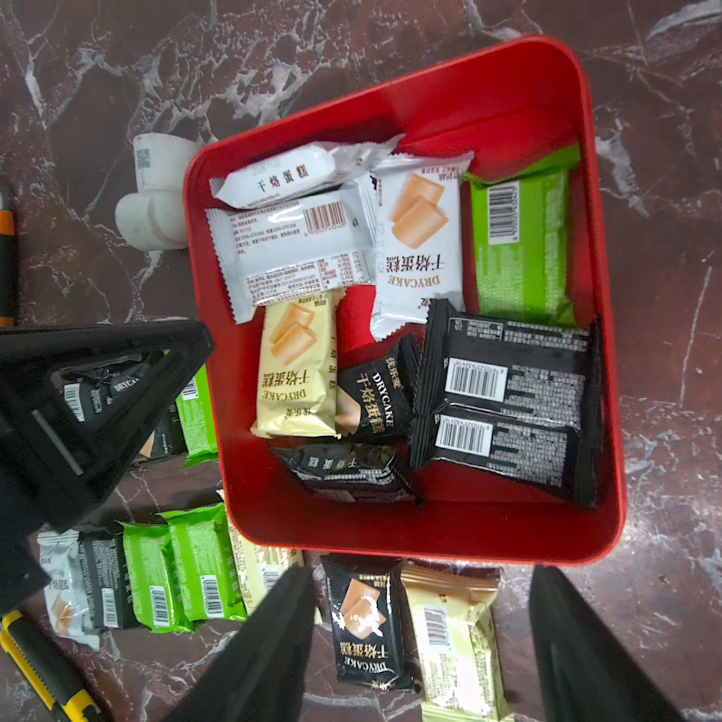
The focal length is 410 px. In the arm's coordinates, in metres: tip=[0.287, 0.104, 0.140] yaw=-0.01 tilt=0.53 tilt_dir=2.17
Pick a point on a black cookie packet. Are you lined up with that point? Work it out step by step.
Black cookie packet: pixel (508, 404)
Where the gripper would land: (491, 460)
Offset right in the image ~ 0.009 m
Offset up in the image ~ 0.026 m
Image right, in the arm's axes = (cos(yaw), sin(yaw)) = (cos(-0.01), sin(-0.01)) = (1.000, -0.010)
Image up, in the arm's axes = (-sin(yaw), cos(yaw)) = (0.010, 1.000)
Move = offset right * image right + offset up * image up = 0.009 * (1.000, -0.010) + 0.026 * (0.010, 1.000) = (0.009, 0.026) m
New position = tip + move = (0.287, 0.104) + (0.009, 0.026) = (0.296, 0.130) m
Length of the move = sqrt(0.009**2 + 0.026**2) = 0.028 m
Lined up (within 0.02 m)? 0.028 >= 0.02, so no
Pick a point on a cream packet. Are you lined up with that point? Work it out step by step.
Cream packet: pixel (415, 184)
Where the gripper would land: (491, 460)
Offset right in the image ~ -0.040 m
Offset up in the image ~ 0.127 m
Image right, in the arm's axes = (cos(yaw), sin(yaw)) = (cos(-0.01), sin(-0.01)) = (1.000, -0.010)
Image up, in the arm's axes = (-sin(yaw), cos(yaw)) = (0.010, 1.000)
Move = offset right * image right + offset up * image up = -0.040 * (1.000, -0.010) + 0.127 * (0.010, 1.000) = (-0.039, 0.127) m
New position = tip + move = (0.287, 0.104) + (-0.039, 0.127) = (0.248, 0.231) m
Length of the move = sqrt((-0.039)**2 + 0.127**2) = 0.133 m
Lined up (within 0.02 m)? 0.133 >= 0.02, so no
